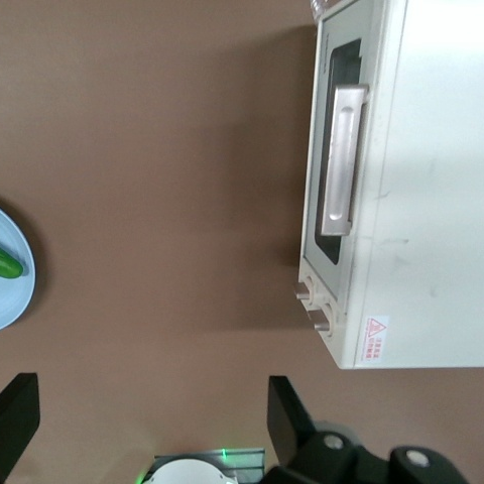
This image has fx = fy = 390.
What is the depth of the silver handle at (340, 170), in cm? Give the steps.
Actual size: about 13.2 cm
Edges: (332, 235), (351, 86)
Size in the image = sqrt((351 - 332)^2 + (235 - 86)^2) = 150 px
Depth = focal length * actual size / size in the image = 390 * 13.2 / 150 = 34.3 cm
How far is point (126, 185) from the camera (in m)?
0.541
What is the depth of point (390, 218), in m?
0.342
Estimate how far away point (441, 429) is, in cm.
69.3
